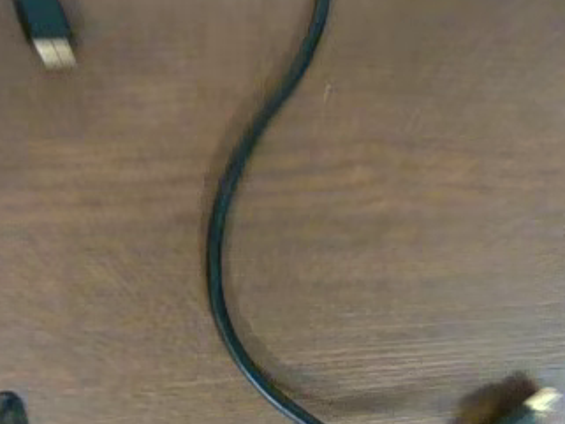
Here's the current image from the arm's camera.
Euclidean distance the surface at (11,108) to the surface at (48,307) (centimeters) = 7.5
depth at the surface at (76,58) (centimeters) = 22.2
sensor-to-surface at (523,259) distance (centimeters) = 22.8
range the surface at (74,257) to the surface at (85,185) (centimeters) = 2.7
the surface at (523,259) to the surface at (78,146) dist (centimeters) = 18.0
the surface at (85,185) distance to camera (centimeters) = 21.8
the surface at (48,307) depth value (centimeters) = 21.4
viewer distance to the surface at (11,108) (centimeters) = 21.9
